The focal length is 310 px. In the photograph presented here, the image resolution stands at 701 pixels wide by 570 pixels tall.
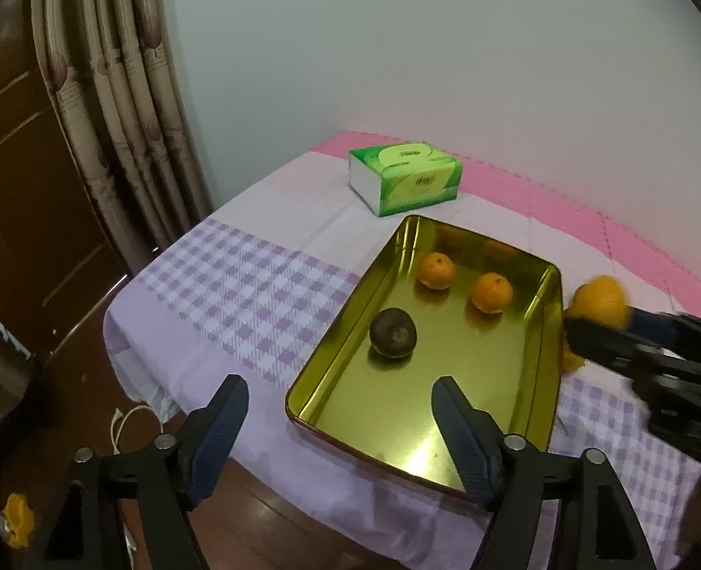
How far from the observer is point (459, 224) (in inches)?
14.98

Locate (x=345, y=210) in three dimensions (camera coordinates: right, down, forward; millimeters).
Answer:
(-7, -100, 401)

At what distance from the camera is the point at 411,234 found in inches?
12.71

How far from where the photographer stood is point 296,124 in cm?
68.4

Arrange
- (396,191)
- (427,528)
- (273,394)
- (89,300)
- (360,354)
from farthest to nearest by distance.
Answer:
1. (89,300)
2. (396,191)
3. (360,354)
4. (273,394)
5. (427,528)

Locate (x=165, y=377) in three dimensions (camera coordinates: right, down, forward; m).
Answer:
(-0.172, 0.085, 0.239)

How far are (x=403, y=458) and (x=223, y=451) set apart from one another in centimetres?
15.9

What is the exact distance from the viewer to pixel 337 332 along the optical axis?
22.8 centimetres

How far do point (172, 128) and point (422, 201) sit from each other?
0.93 meters

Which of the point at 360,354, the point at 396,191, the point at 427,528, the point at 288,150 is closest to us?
the point at 427,528

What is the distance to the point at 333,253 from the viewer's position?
0.34 metres

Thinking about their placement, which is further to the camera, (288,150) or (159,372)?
(288,150)

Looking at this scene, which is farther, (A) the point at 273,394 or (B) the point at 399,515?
(A) the point at 273,394

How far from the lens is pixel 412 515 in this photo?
163 millimetres

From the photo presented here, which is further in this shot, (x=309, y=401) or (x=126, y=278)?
(x=126, y=278)

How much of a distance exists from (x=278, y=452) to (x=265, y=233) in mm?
262

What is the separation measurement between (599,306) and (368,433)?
0.18 meters

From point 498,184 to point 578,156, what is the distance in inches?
6.98

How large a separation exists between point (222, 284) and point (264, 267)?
0.05 metres

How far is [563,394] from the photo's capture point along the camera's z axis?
21.6cm

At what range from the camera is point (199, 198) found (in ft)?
3.49

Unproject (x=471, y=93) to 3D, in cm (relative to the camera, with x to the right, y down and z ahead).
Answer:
(22.0, -34.6, 44.2)

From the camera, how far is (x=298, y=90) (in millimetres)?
611
